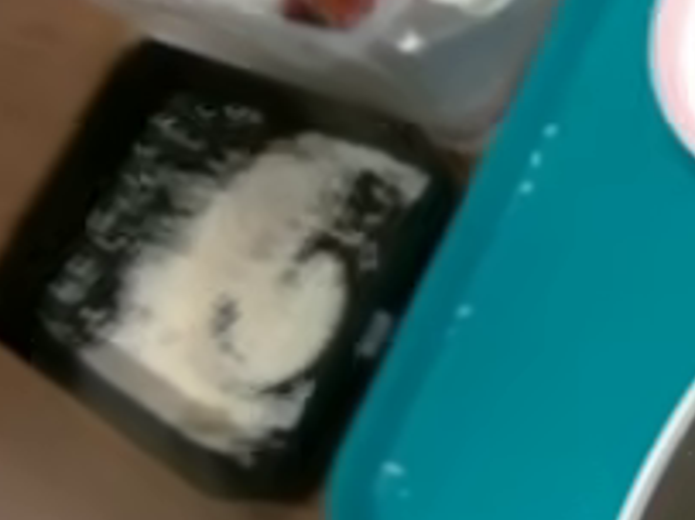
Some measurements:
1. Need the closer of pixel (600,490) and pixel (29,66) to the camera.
pixel (600,490)
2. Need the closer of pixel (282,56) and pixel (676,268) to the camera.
pixel (676,268)
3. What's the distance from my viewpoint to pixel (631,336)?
0.438 m
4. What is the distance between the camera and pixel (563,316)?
0.463 m
